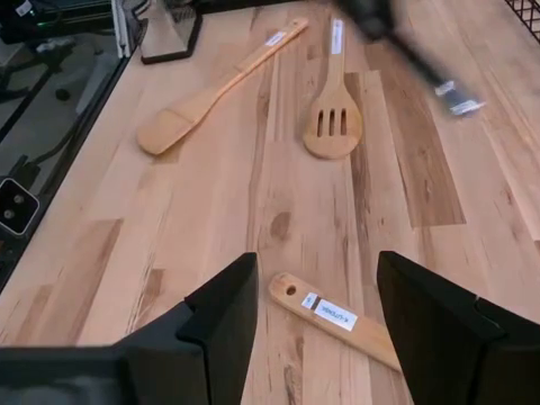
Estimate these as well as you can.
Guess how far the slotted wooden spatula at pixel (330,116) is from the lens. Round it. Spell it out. Thirty-nine centimetres
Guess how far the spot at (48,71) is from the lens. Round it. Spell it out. Two hundred forty-eight centimetres
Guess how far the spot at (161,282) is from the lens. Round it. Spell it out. Thirty-one centimetres
